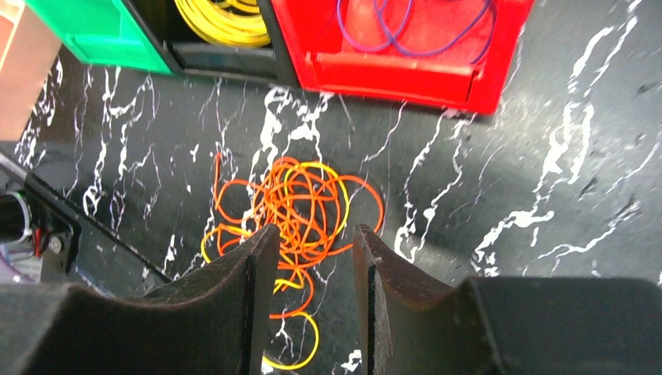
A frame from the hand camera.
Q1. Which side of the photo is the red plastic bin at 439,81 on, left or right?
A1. Right.

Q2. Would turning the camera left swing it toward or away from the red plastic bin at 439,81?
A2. Away from.

